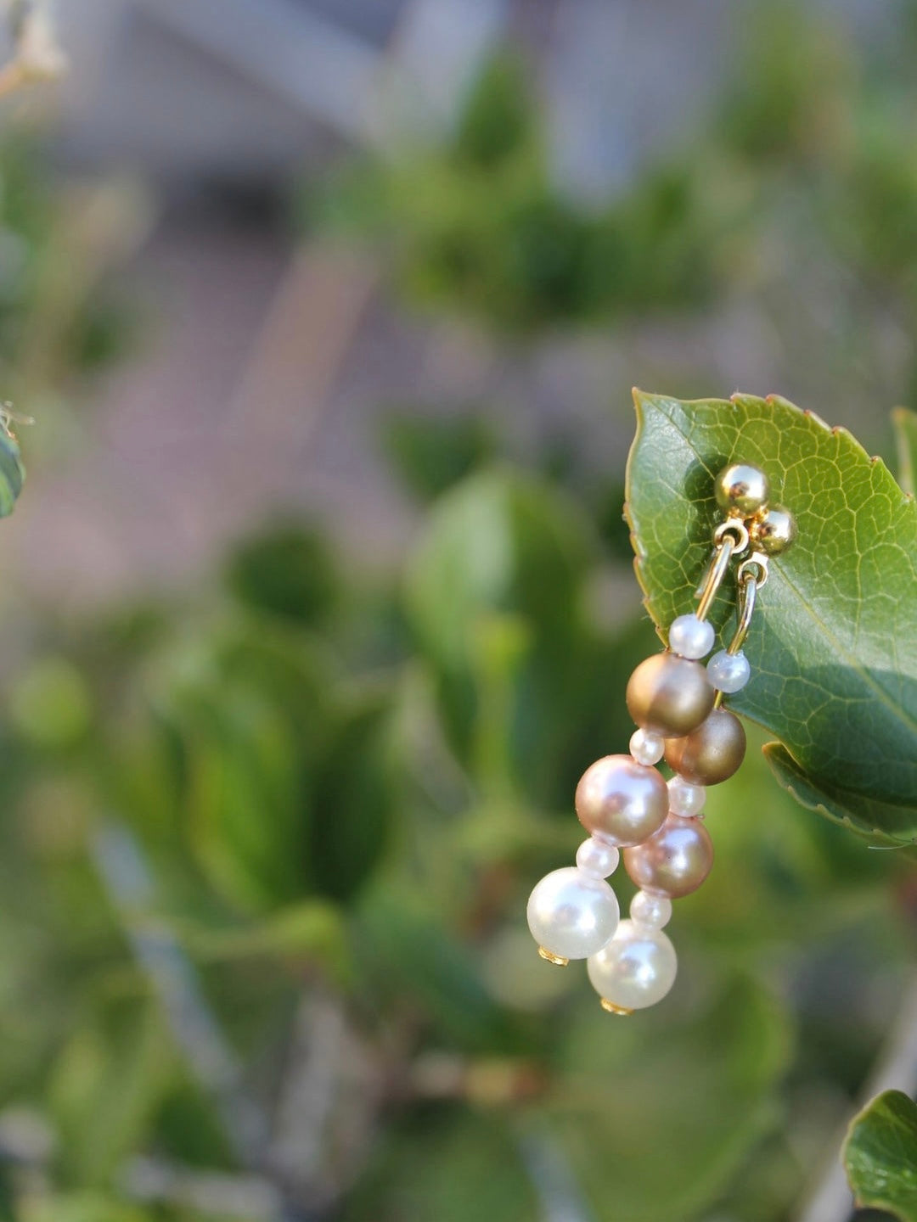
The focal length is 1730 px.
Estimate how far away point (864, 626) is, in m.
0.152
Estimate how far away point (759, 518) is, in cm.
14.4
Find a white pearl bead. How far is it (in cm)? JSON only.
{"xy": [633, 966], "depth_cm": 15.6}
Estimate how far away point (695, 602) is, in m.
0.147
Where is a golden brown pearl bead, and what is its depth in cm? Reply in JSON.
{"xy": [669, 696], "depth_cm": 14.2}
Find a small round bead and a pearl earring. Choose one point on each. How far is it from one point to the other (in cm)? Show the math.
Small round bead: pixel (621, 800), depth ≈ 14.5 cm
Pearl earring: pixel (644, 791), depth ≈ 14.5 cm
Difference in the image plane ≈ 0.2 cm
Depth difference = 14.5 − 14.5 = 0.0 cm
Total distance = √(difference in the image plane² + depth difference²) = √(0.2² + 0.0²) = 0.2 cm
